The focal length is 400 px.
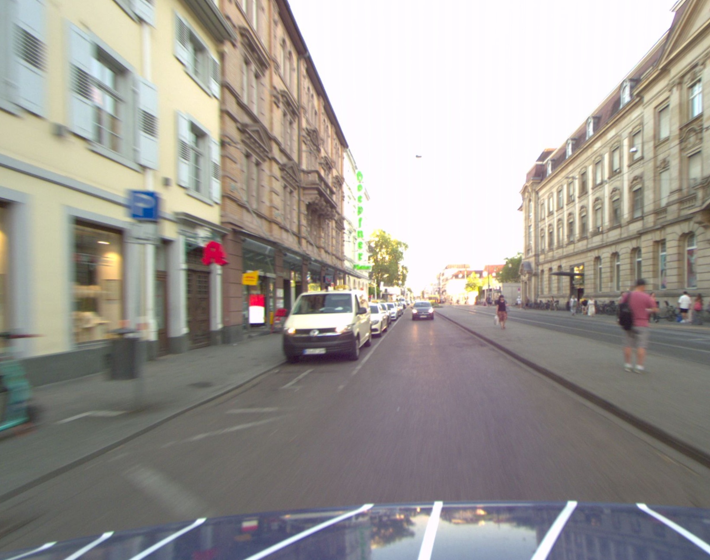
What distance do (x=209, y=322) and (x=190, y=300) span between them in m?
1.27

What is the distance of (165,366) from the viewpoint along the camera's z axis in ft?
35.4

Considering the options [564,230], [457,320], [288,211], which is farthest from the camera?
[564,230]

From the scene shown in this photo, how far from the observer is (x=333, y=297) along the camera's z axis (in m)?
11.5

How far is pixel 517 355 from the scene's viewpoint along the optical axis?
983 centimetres

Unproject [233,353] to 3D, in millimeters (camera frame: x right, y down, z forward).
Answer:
(-3498, 2284, 13023)

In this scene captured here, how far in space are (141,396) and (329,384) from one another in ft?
10.7

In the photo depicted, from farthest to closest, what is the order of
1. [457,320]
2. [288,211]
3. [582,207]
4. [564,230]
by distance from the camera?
[564,230]
[582,207]
[457,320]
[288,211]

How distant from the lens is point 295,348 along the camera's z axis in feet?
33.5

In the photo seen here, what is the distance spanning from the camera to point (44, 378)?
814 centimetres

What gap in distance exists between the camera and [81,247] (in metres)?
11.9

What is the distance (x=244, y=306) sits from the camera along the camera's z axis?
15.9 metres

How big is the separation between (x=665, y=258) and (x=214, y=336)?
27902 mm

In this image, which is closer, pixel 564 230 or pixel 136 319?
pixel 136 319

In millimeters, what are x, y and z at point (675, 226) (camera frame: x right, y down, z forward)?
(20450, -3540, 21801)

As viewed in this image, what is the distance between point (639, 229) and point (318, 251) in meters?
24.4

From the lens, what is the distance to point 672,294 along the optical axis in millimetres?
21624

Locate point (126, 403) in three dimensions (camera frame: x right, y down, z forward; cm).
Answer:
(-367, 210, 749)

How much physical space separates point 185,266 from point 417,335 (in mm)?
9660

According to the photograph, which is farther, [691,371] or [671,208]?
[671,208]

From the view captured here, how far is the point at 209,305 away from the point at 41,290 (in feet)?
19.0

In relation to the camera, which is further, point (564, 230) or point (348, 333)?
point (564, 230)

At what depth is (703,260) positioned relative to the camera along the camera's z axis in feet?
62.9
